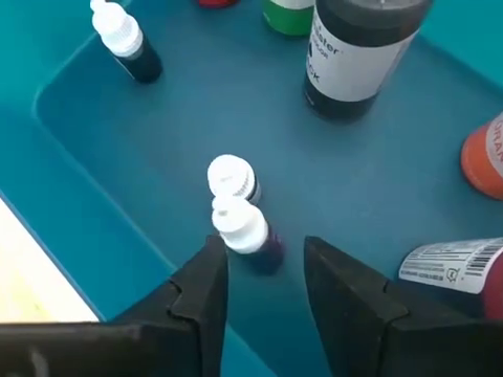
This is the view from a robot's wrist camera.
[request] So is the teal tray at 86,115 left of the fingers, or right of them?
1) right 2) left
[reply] 2) left
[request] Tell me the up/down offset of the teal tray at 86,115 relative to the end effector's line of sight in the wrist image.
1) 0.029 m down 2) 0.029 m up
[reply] 2) 0.029 m up
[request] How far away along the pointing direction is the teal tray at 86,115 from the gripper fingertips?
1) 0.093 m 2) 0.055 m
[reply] 1) 0.093 m
